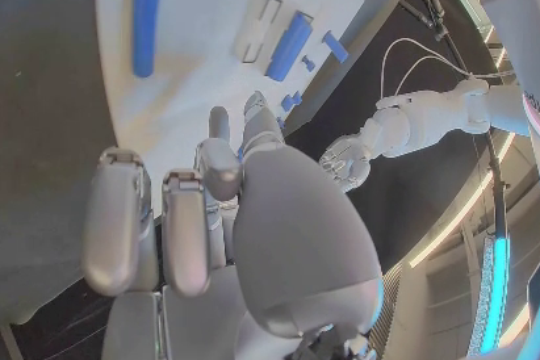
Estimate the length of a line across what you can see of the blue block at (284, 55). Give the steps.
Real size ≈ 6.2 cm
Opposite edges: (272, 78), (306, 17)
Size in pixels = √((306 − 272)² + (78 − 17)²) = 70 px
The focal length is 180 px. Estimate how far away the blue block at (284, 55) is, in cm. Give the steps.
Distance = focal length × real size / size in pixels = 180 × 6.2 / 70 = 15.9 cm
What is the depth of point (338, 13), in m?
0.226
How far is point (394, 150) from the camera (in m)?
0.321
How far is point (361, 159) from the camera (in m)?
0.350
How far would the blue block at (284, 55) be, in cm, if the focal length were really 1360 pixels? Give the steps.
Distance = focal length × real size / size in pixels = 1360 × 6.2 / 70 = 120.5 cm
